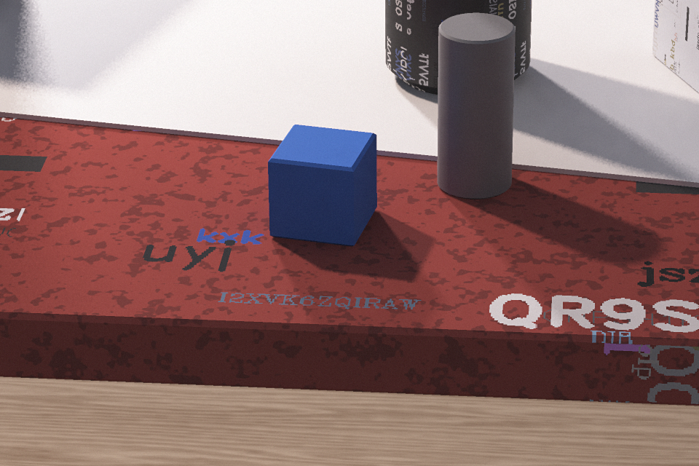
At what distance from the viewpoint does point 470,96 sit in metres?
0.974

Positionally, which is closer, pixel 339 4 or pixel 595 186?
pixel 595 186

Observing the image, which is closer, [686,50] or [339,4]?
[686,50]

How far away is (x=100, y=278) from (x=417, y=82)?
0.199m

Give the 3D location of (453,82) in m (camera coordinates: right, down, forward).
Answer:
(0.041, -0.058, 0.974)

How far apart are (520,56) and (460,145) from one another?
0.106 m

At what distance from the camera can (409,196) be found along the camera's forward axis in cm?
99.8

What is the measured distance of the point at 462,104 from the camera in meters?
0.976

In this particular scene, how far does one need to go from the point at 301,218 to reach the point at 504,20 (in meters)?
0.113

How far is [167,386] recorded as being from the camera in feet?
7.514

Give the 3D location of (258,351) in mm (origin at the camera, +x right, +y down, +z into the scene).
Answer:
(-33, 43, 913)

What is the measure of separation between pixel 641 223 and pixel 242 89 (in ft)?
0.668

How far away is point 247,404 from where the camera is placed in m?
2.262

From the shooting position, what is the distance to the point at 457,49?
966mm

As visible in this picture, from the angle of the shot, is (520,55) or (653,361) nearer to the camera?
(653,361)

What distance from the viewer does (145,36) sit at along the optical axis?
3.735 ft

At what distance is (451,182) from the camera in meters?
0.995
